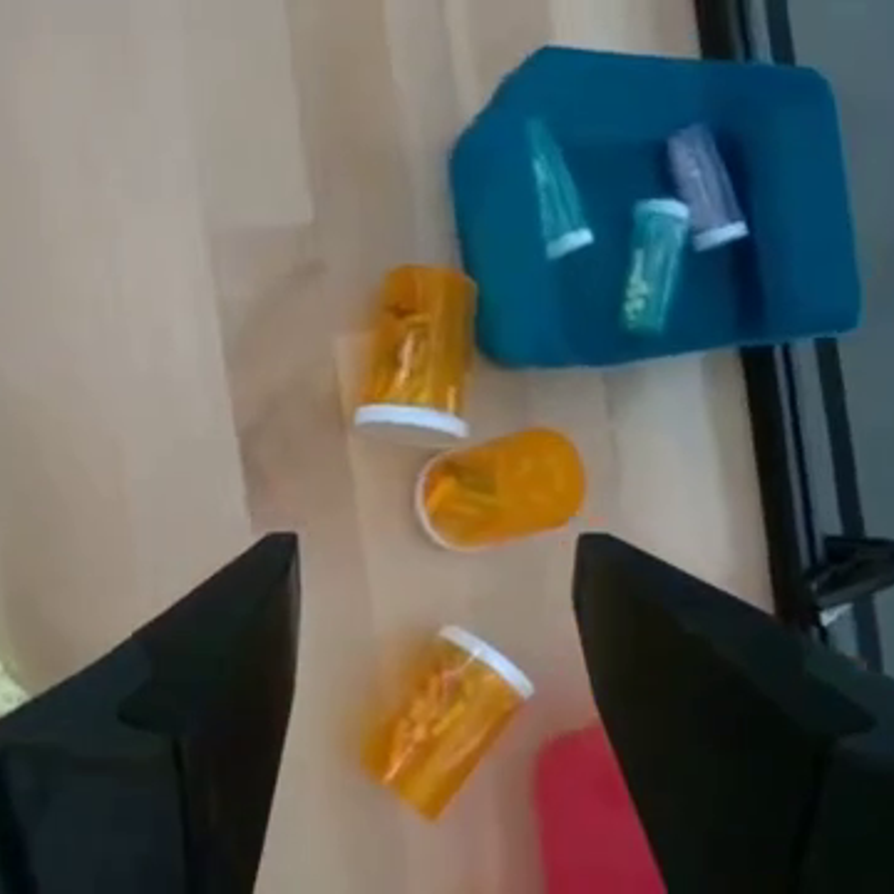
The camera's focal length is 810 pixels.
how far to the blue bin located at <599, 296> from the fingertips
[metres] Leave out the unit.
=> 0.334
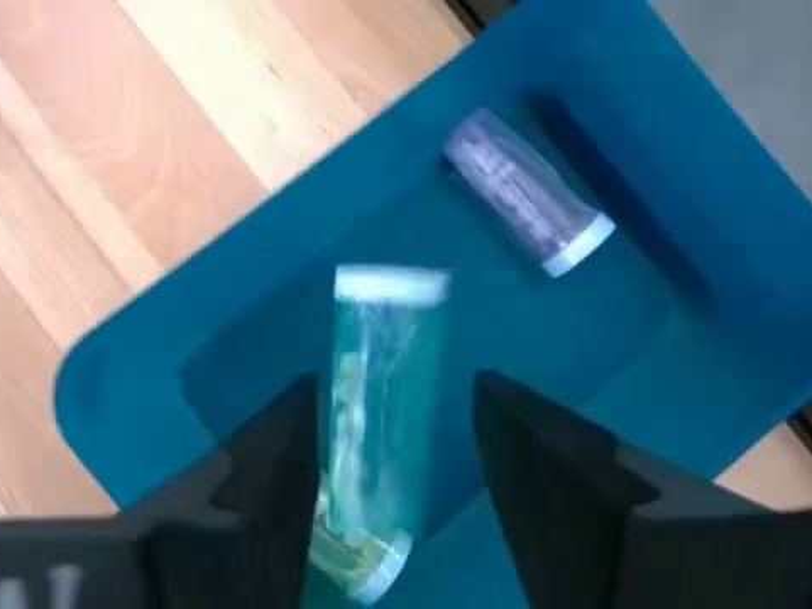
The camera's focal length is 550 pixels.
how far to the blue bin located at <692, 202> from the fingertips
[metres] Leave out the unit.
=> 0.124
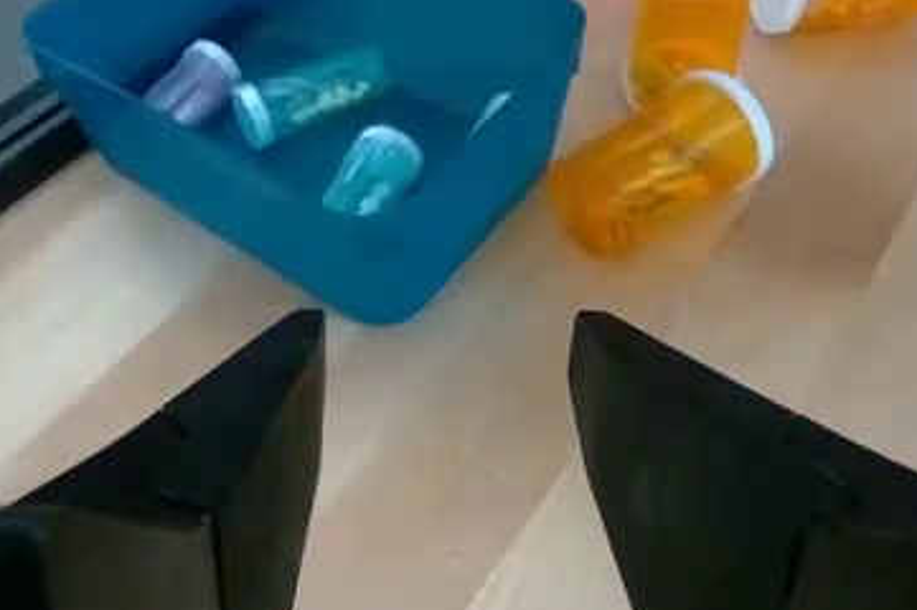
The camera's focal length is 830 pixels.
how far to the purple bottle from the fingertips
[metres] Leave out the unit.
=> 0.273
